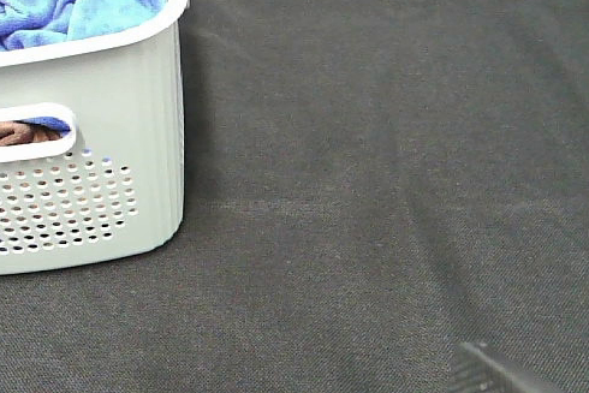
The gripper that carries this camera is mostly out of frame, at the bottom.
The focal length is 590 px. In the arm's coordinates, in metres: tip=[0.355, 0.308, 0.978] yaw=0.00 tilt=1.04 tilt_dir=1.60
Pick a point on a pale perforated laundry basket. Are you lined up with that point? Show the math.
Pale perforated laundry basket: at (35, 196)
Spot straight below the gripper: below the picture
Gap right in the picture ≈ -0.116 m
Gap up in the picture ≈ 0.199 m
Picture right, in the arm's axes = (cos(yaw), sin(yaw)) = (cos(0.00), sin(0.00)) = (1.000, 0.000)
Picture up, in the arm's axes = (-sin(yaw), cos(yaw)) = (0.000, 1.000)
Move = gap right × picture right + gap up × picture up = -0.116 × (1.000, 0.000) + 0.199 × (0.000, 1.000) = (-0.116, 0.199) m
Goal = tip + move = (0.355, 0.308) + (-0.116, 0.199) = (0.239, 0.507) m
Length of the move = √((-0.116)² + 0.199²) = 0.230 m
Lined up (within 0.02 m)? 0.230 ≥ 0.02, so no
